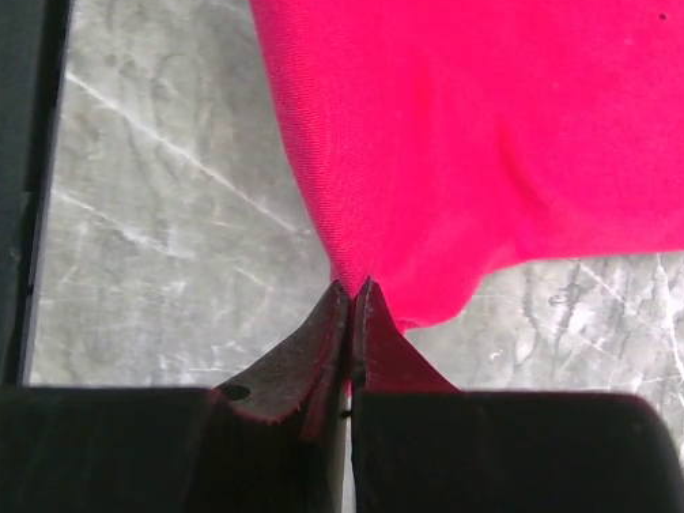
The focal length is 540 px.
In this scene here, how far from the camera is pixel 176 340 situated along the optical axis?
212 mm

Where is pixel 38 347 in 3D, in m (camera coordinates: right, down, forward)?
(-0.115, 0.034, 0.211)

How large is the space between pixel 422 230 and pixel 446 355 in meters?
0.064

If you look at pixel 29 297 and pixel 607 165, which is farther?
pixel 29 297

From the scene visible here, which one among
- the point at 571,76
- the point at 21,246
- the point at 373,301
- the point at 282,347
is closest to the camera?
the point at 282,347

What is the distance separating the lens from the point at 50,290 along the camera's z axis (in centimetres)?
20.4

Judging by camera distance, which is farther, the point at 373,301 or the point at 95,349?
the point at 95,349

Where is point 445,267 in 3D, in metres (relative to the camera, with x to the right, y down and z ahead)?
(0.037, 0.004, 0.188)

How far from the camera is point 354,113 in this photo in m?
0.145

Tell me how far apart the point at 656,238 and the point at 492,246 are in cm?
6.4

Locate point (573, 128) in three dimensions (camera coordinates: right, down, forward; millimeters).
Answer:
(81, -45, 180)

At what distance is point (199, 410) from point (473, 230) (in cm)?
16.5

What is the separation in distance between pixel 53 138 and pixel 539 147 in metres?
0.168

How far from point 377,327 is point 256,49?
0.117 m

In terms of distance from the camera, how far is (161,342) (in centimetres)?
21.2

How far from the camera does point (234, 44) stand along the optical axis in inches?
7.06

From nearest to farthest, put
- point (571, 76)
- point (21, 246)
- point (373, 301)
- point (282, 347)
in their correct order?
point (282, 347) → point (373, 301) → point (571, 76) → point (21, 246)

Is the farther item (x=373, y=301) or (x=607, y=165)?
(x=607, y=165)

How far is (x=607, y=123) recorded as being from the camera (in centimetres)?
18.0

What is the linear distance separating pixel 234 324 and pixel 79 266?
0.197 feet

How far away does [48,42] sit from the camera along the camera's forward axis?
17.7cm

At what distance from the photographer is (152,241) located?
0.200 m

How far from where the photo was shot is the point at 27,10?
173 mm
